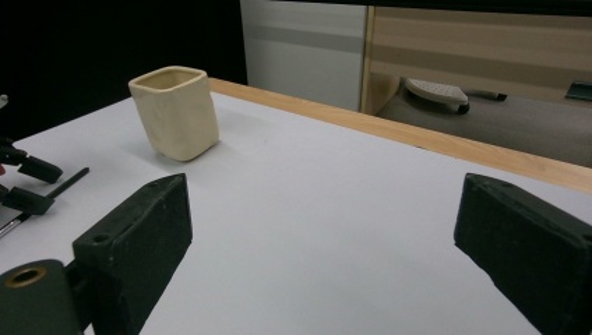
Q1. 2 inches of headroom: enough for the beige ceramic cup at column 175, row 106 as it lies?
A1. no

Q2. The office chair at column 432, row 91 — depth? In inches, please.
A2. 68.3

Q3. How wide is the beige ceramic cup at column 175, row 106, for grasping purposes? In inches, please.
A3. 3.7

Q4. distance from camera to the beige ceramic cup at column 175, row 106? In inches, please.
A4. 14.5

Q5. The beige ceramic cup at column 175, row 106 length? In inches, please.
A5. 5.3

